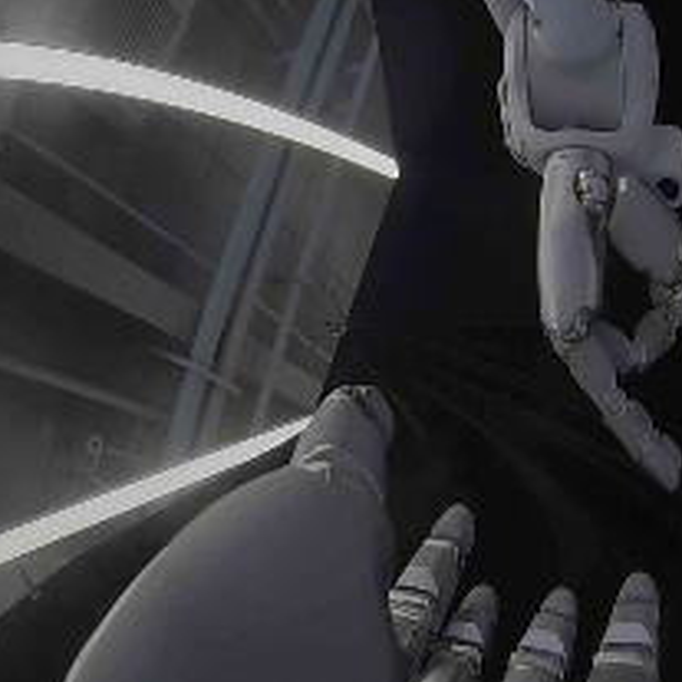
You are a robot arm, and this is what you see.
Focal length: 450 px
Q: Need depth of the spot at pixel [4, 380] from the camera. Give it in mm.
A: approximately 1888 mm
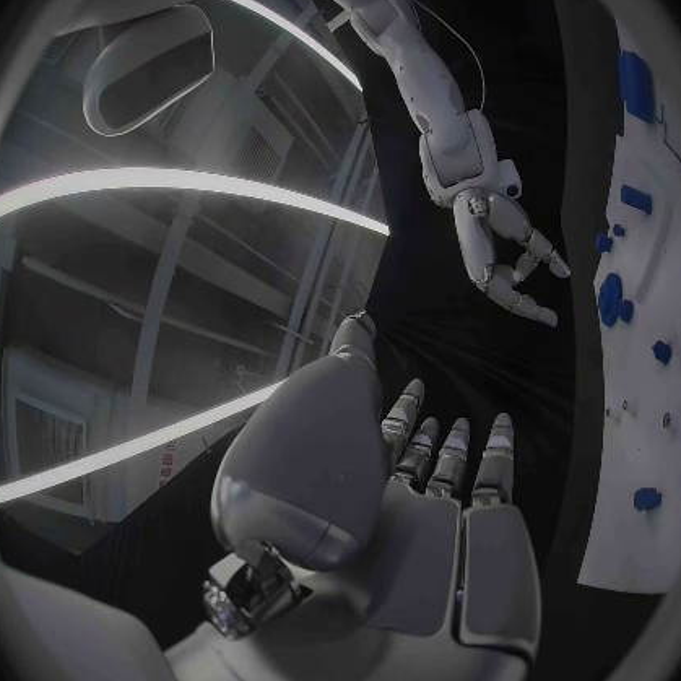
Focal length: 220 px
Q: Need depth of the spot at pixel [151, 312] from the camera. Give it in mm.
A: approximately 1464 mm
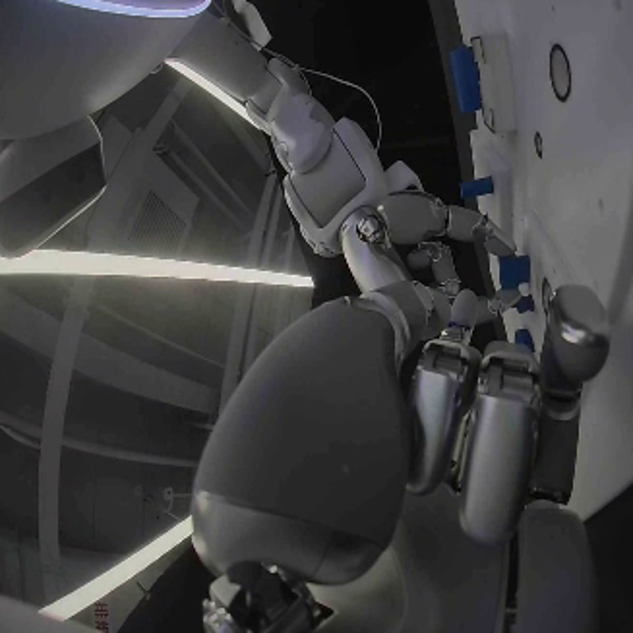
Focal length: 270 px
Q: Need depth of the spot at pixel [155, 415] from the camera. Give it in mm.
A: approximately 2151 mm
